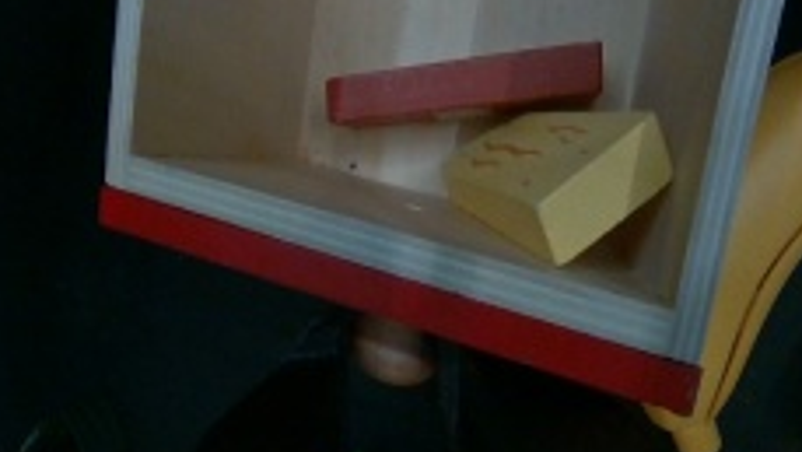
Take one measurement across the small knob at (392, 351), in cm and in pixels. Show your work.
True span ≈ 1.8 cm
Opposite edges: (354, 344), (433, 360)
Apparent span = √((433 − 354)² + (360 − 344)²) = 81 px
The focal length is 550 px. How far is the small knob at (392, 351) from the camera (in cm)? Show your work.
Distance = focal length × true span ÷ apparent span = 550 × 1.8 ÷ 81 = 12.2 cm
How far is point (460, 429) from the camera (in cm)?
11.9
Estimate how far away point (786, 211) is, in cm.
11.1
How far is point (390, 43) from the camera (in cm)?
15.2
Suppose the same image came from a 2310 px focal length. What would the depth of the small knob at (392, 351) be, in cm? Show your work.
Distance = focal length × true span ÷ apparent span = 2310 × 1.8 ÷ 81 = 51.3 cm
